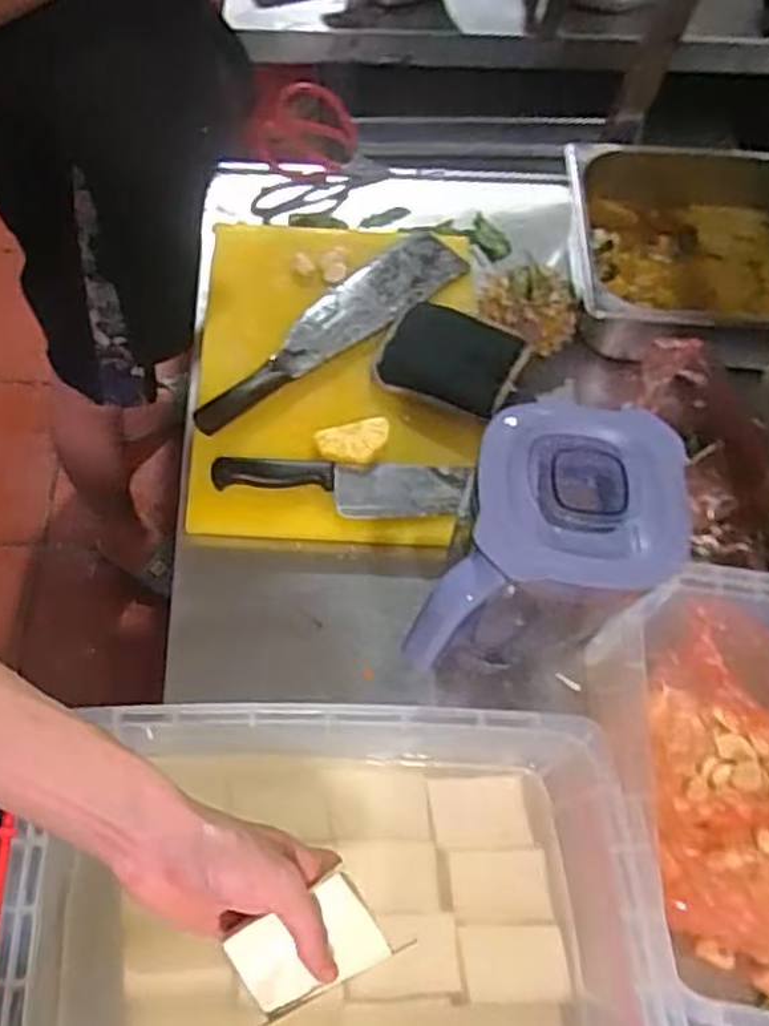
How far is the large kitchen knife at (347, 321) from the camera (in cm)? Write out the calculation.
Opposite edges: (194, 424), (447, 245)
Real span across the line of sight ≈ 33.3 cm
Span in pixels = √((447 - 194)² + (424 - 245)²) = 310 px
Focal length ≈ 820 px
Depth = focal length · real span / span in pixels = 820 · 33.3 / 310 = 88.1 cm
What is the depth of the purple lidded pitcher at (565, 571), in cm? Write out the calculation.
Opposite edges: (535, 400), (535, 704)
Real span across the line of sight ≈ 24.0 cm
Span in pixels = 704 - 400 = 304 px
Depth = focal length · real span / span in pixels = 820 · 24.0 / 304 = 64.7 cm
